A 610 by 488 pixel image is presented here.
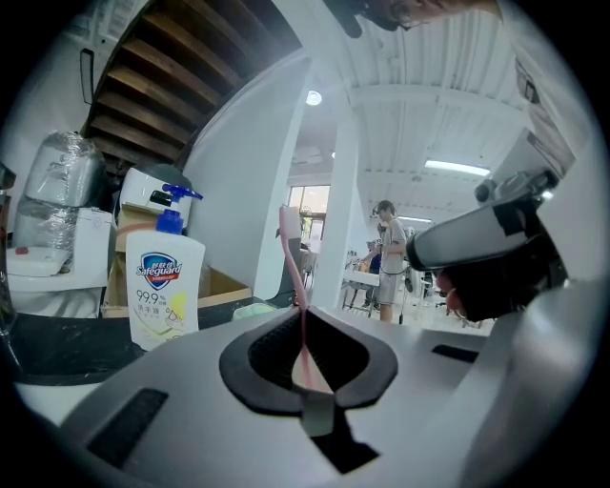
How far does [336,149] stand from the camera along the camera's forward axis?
4.819 feet

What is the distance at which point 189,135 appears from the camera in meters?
1.131

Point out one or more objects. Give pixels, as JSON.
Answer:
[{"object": "toothbrush", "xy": [289, 257]}]

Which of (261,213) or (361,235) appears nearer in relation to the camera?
(261,213)

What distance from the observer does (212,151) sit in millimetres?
1115

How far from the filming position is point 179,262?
12.5 cm

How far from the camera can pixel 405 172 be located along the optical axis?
244.7cm

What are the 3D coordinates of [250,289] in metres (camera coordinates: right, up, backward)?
(-0.257, -0.230, -0.647)

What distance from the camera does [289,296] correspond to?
1268mm

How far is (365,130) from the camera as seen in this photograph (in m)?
1.756

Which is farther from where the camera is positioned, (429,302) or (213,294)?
(429,302)

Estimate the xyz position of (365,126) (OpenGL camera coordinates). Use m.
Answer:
(0.912, 1.708, -1.693)

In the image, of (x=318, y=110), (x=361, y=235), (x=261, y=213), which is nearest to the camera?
(x=261, y=213)

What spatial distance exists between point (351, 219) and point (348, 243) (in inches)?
9.40

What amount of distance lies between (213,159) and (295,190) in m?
4.850

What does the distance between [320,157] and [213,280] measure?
364.7 centimetres

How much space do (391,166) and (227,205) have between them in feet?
9.980

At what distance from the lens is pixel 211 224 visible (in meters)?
0.894
